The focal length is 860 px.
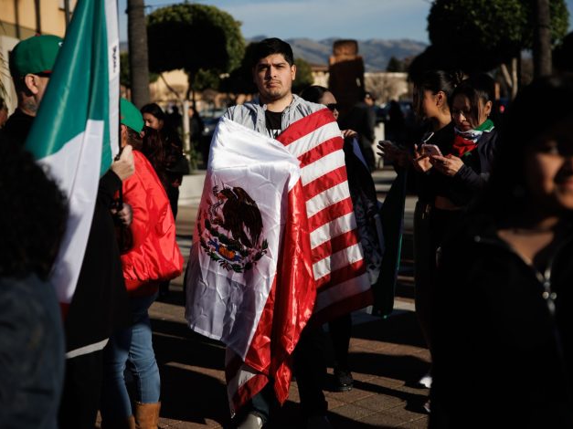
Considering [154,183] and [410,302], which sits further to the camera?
[410,302]

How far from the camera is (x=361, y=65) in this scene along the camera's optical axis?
18787 millimetres

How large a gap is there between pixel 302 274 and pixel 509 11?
77.1 ft

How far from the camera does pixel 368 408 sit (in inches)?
186

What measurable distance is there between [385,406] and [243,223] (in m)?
1.35

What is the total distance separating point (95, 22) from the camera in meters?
3.07

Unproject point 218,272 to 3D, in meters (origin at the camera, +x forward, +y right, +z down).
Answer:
(4.36, -0.34, 0.29)

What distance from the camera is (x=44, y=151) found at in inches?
111

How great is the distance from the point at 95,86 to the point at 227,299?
64.8 inches

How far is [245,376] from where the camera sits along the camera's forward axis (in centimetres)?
429

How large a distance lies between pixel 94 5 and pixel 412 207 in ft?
36.4

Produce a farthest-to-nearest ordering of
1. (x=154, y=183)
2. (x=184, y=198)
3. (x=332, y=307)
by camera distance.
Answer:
(x=184, y=198) → (x=332, y=307) → (x=154, y=183)

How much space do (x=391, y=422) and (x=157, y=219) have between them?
1.69 metres

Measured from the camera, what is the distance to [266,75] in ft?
15.0

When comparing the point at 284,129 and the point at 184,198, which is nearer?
the point at 284,129

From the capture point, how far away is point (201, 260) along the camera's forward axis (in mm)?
4420

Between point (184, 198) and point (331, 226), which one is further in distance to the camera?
point (184, 198)

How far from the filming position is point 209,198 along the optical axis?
4385 millimetres

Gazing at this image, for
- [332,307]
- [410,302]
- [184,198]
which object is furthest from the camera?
[184,198]

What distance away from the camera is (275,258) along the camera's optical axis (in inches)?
167

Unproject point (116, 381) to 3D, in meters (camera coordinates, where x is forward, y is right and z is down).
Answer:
(3.72, -0.74, 0.72)

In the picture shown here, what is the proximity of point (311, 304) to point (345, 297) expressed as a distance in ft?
1.09

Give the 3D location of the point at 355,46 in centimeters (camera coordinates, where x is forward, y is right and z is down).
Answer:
(1960, 158, -385)
